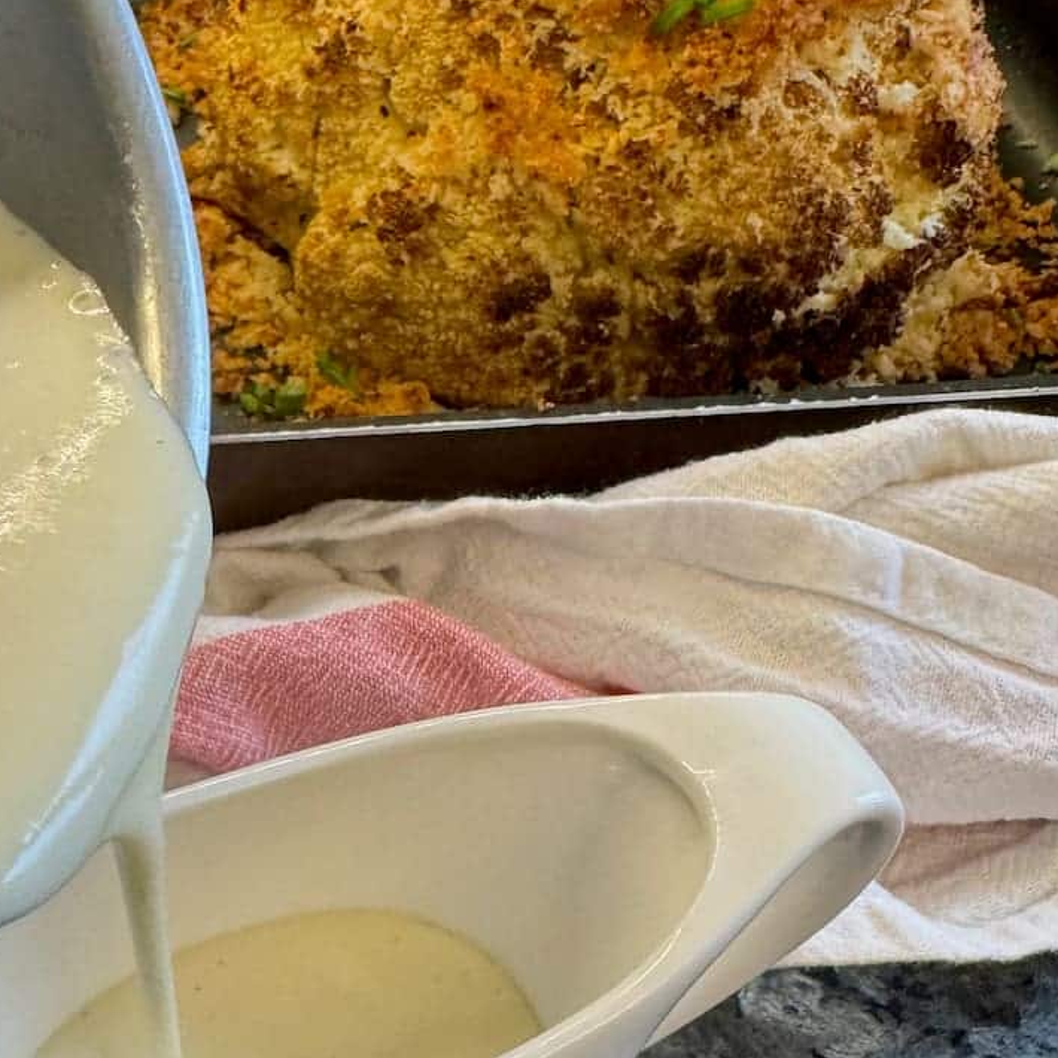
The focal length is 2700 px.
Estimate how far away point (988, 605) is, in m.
0.515
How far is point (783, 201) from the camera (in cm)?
56.5
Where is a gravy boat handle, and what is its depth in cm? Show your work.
Pixel: (766, 833)
Opposite edges: (730, 994), (792, 698)
Size in the image = √((792 - 730)² + (994 - 698)²) = 302 px
Actual size ≈ 4.6 cm
Distance = focal length × actual size / size in the image = 2700 × 4.6 / 302 = 41.1 cm
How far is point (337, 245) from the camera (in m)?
0.595
